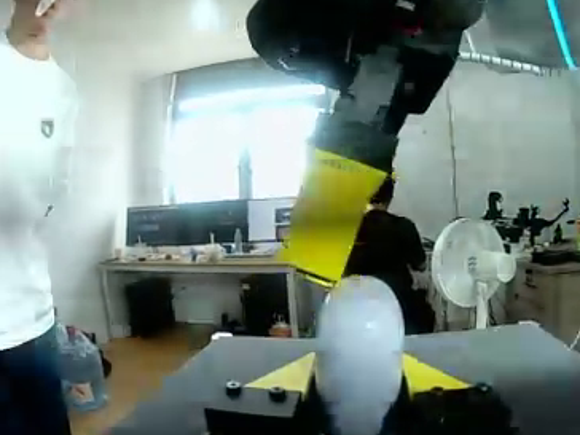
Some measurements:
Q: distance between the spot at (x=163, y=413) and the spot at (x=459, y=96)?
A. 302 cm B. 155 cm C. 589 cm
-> A
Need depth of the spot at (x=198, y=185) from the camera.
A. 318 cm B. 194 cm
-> A
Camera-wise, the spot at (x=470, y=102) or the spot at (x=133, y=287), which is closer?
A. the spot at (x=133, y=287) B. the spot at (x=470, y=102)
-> B
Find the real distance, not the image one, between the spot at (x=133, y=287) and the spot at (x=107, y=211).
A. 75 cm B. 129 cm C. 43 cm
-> A
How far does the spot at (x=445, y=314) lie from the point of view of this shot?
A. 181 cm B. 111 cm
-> A
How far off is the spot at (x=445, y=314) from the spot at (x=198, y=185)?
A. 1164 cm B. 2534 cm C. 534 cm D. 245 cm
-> D
